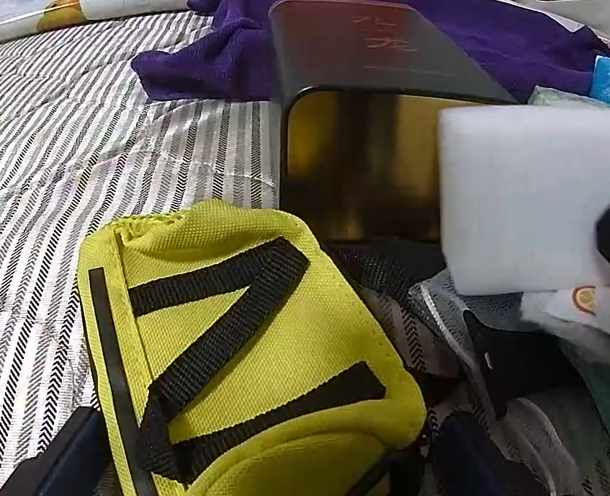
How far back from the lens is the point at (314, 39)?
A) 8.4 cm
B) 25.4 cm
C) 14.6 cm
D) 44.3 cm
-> C) 14.6 cm
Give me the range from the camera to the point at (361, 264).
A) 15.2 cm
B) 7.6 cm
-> A) 15.2 cm
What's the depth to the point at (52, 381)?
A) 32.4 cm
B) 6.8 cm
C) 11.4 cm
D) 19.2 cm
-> C) 11.4 cm
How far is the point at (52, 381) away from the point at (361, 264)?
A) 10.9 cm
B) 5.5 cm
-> A) 10.9 cm
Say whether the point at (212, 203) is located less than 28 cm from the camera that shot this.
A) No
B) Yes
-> B) Yes
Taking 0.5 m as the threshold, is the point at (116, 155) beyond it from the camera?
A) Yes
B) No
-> B) No
